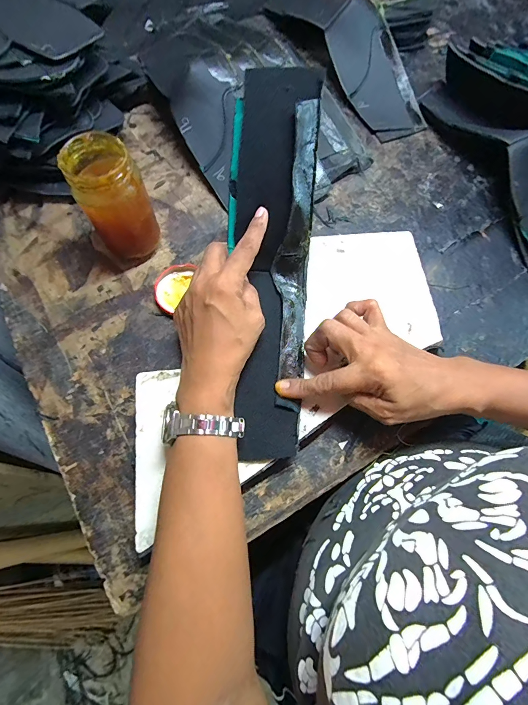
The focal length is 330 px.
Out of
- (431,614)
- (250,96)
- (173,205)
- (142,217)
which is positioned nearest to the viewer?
(431,614)

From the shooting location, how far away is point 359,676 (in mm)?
157

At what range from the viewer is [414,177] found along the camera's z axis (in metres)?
0.42

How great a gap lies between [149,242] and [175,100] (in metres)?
0.17

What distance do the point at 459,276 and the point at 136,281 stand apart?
1.189ft

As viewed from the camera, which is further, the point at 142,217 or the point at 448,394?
the point at 142,217

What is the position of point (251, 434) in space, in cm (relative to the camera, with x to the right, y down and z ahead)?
(-1.1, 7.0, 28.1)

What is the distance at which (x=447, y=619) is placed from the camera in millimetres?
153

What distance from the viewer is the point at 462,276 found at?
0.38m

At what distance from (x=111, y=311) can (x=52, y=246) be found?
0.357 feet

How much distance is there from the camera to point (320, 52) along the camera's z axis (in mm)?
477

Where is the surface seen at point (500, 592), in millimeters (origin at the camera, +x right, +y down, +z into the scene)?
(109, 110, 151)

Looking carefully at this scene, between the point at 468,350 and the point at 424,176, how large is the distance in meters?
0.24

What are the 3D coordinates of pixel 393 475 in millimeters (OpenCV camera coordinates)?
(110, 105, 281)

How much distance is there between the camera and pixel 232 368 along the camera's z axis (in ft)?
0.86

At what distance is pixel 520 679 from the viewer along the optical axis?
127mm

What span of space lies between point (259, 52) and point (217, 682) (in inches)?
23.12

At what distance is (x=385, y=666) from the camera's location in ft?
0.50

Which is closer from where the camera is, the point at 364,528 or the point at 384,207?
the point at 364,528

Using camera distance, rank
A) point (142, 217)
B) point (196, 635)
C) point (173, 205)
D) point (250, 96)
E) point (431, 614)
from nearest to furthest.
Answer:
point (431, 614), point (196, 635), point (250, 96), point (142, 217), point (173, 205)

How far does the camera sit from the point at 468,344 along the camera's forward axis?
0.35 metres

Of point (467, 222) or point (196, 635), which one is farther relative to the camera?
point (467, 222)

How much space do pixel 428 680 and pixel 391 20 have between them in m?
0.70
